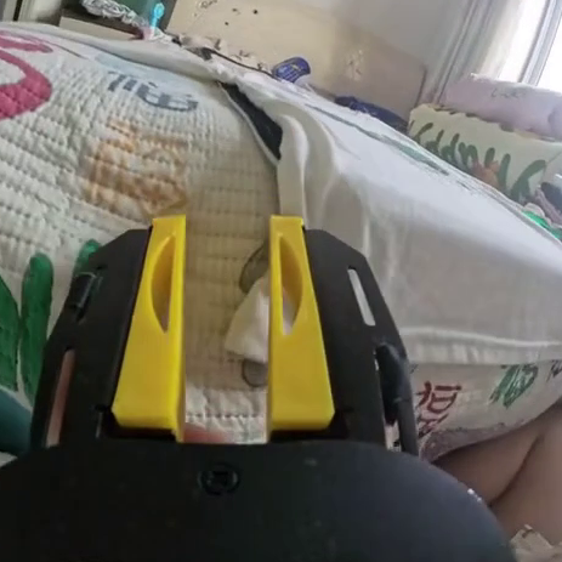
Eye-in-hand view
Checking: how far is the bed located at <6, 151> from my camera right now in m? 0.173 m
Range to the spot at pixel <404, 79> in m? 2.808 m
i need the depth for the spot at pixel <134, 393>
(in m) 0.067 m
What's the spatial distance between the bed located at <6, 151> and the spot at pixel <113, 175> in m? 0.082 m
